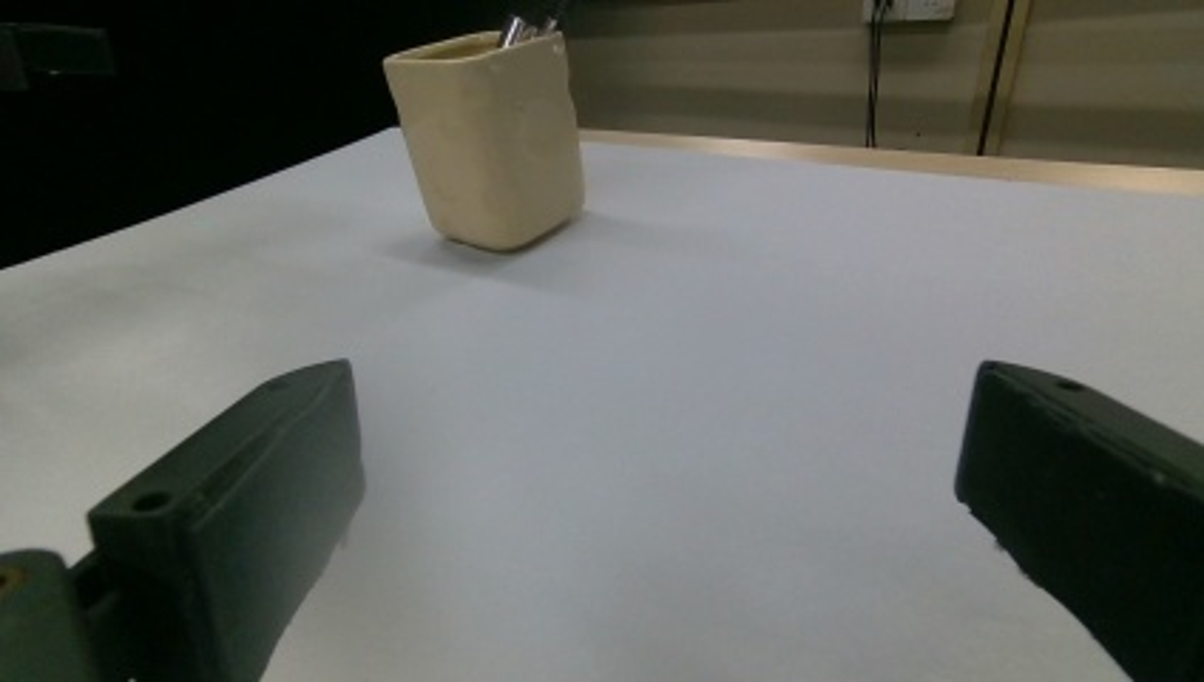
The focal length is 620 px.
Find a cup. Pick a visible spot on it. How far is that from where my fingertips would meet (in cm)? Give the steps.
Where the fingertips would meet: pixel (650, 376), depth ≈ 11.2 cm
Cup: pixel (486, 137), depth ≈ 32.1 cm
Forward = object depth − fingertip depth = 32.1 − 11.2 = 20.9 cm
Right of the fingertips ≈ -6.8 cm
Down from the fingertips ≈ -11.2 cm
Total distance = √(forward² + right² + down²) = √(20.9² + (-6.8)² + (-11.2)²) = 24.7 cm
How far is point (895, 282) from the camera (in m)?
0.281
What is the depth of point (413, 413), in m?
0.250
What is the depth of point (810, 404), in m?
0.221
